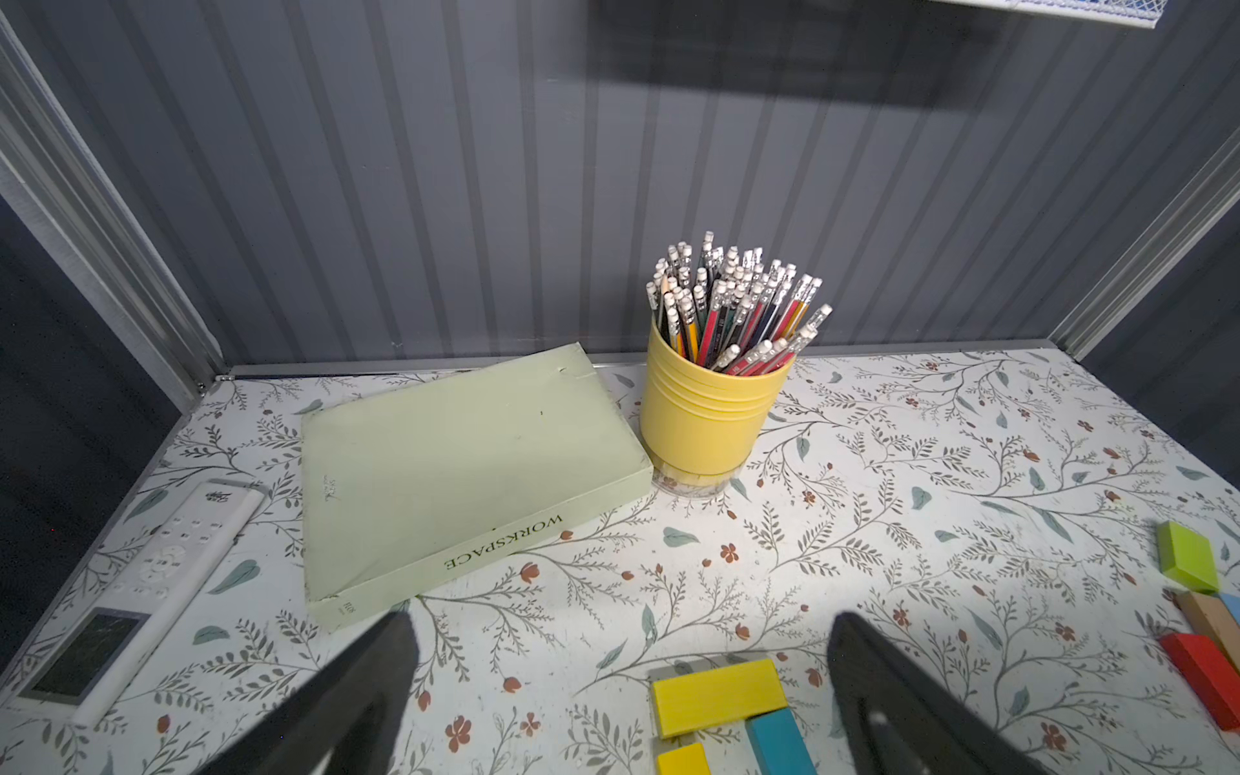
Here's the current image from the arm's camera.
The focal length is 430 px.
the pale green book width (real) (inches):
6.9
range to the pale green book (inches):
14.5
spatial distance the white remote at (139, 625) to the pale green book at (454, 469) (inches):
8.5
